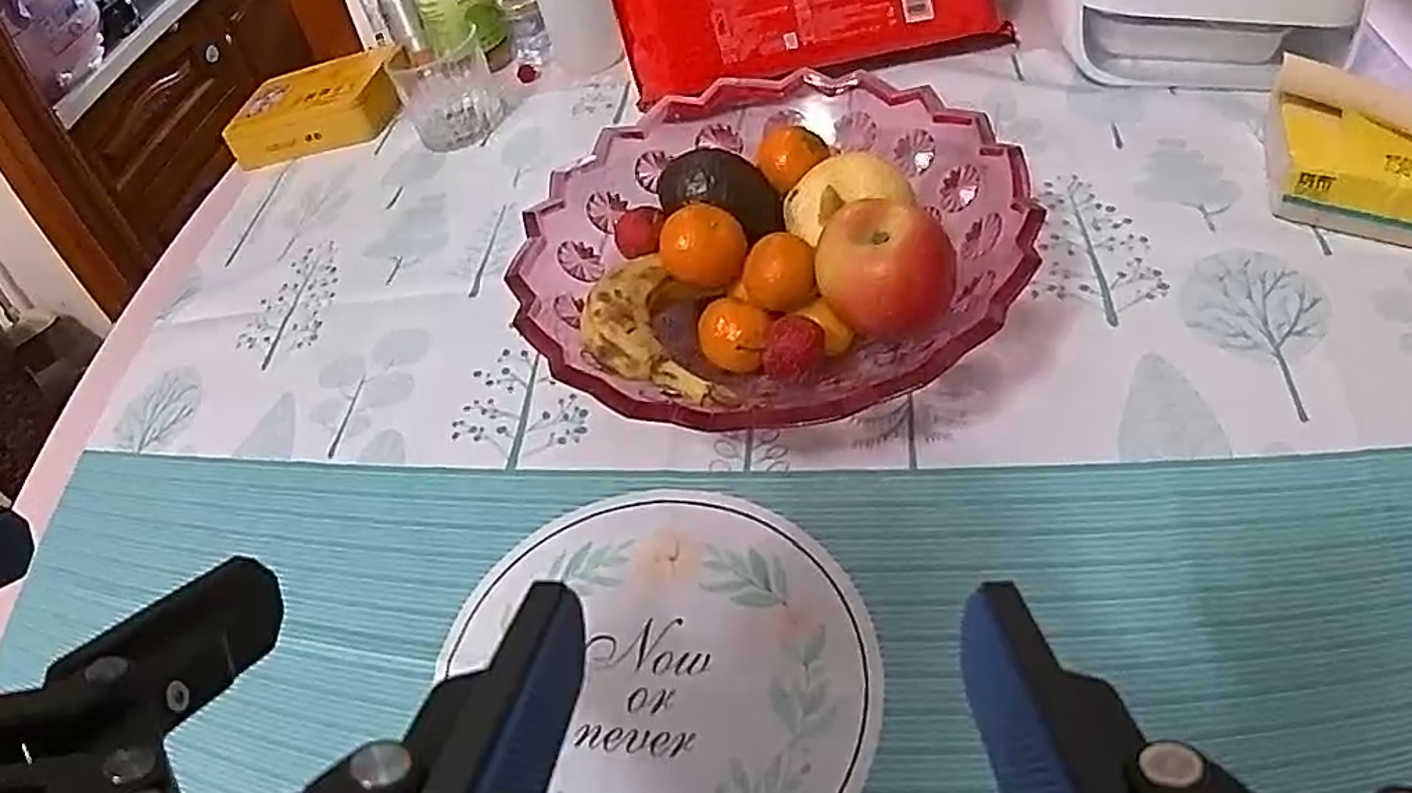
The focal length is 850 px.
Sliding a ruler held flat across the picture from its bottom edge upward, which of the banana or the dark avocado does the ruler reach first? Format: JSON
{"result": "the banana"}

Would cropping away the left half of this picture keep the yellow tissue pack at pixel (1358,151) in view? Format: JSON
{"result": "yes"}

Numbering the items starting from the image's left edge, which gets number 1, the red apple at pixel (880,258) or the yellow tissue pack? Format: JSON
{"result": "the red apple"}

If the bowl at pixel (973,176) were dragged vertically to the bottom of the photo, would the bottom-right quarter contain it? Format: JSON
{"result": "yes"}

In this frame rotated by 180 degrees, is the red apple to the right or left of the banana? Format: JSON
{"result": "left"}

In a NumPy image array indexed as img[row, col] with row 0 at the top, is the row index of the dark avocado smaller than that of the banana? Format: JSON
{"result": "yes"}

